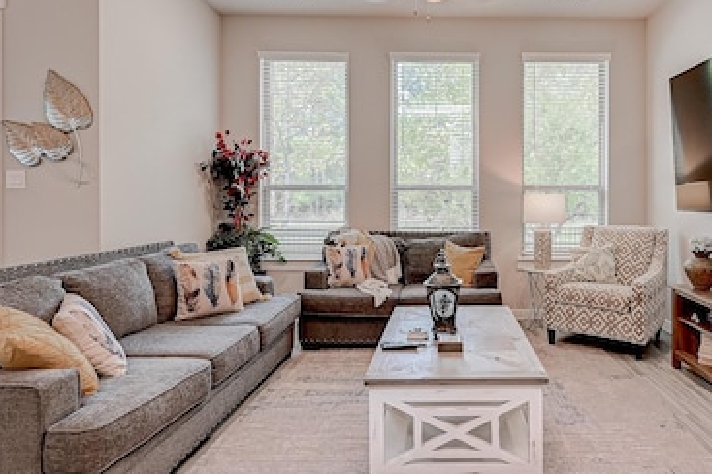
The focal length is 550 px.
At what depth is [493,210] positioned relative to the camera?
526cm

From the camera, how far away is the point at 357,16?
17.1 ft

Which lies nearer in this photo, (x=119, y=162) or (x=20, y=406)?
(x=20, y=406)

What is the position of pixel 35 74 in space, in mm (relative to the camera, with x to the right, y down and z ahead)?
(-1940, -1024, 3669)

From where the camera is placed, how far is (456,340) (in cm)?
276

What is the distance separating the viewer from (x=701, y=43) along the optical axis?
3794mm

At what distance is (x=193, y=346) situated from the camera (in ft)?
10.00

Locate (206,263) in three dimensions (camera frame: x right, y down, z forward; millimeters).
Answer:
(-937, 152, 3814)

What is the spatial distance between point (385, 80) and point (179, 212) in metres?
2.21

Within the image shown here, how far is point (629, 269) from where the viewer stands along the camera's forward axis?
4328mm

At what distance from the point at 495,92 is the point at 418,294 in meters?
2.18

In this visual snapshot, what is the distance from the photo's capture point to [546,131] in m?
5.15

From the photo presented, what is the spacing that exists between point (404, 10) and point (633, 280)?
3.14 m

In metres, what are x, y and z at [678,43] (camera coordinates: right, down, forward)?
(2.77, -1.65, 4.21)

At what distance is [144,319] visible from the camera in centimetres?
346

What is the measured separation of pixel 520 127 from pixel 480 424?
3568mm

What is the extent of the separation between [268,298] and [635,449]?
2602mm

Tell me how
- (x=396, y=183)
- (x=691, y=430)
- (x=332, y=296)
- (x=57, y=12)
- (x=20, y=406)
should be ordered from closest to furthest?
(x=20, y=406) → (x=691, y=430) → (x=57, y=12) → (x=332, y=296) → (x=396, y=183)

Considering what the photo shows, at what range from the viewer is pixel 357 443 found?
9.28ft

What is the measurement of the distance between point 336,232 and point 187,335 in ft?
6.88

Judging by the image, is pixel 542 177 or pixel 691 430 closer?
pixel 691 430

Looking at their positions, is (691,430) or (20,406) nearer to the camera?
(20,406)

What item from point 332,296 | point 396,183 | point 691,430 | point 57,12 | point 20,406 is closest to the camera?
point 20,406
